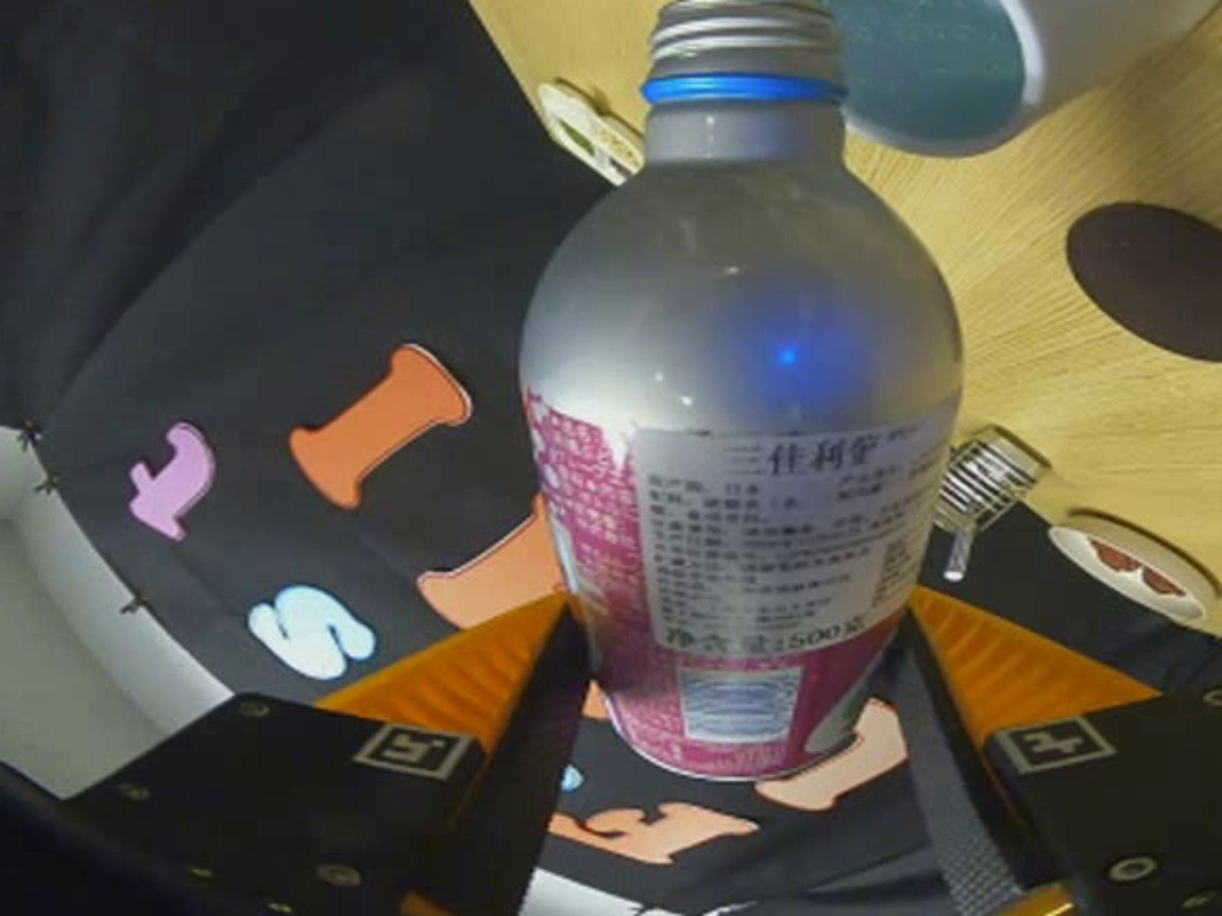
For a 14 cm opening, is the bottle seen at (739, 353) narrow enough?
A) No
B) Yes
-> B
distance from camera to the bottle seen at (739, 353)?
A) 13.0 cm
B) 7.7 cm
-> B
